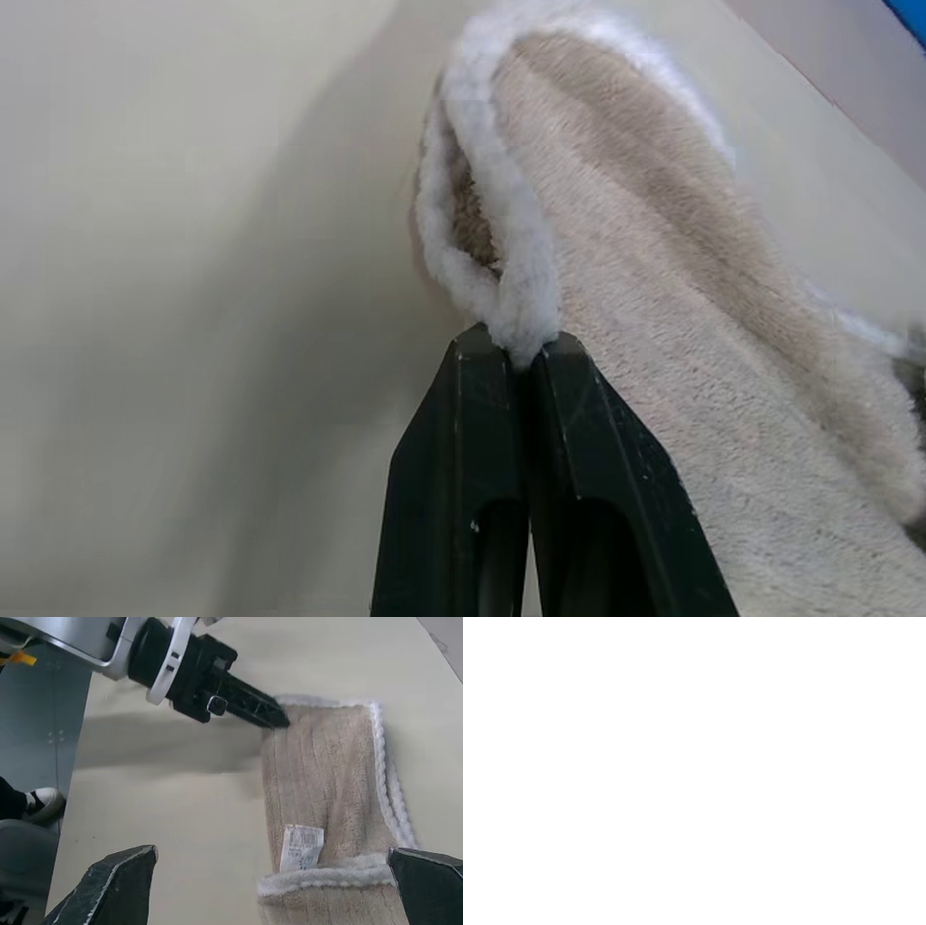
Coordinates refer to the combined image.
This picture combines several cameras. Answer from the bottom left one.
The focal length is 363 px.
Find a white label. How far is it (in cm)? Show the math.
Position in the image: (303, 847)
Endpoints: (281, 848), (319, 852)
Size in the image = √((319 - 281)² + (852 - 848)²) = 38 px
Actual size ≈ 2.7 cm
Distance from the camera = focal length × actual size / size in the image = 363 × 2.7 / 38 = 25.8 cm
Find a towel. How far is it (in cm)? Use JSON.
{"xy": [324, 772], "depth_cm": 29.3}
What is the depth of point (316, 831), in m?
0.259
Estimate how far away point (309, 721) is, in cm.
32.7
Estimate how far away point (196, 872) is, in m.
0.248
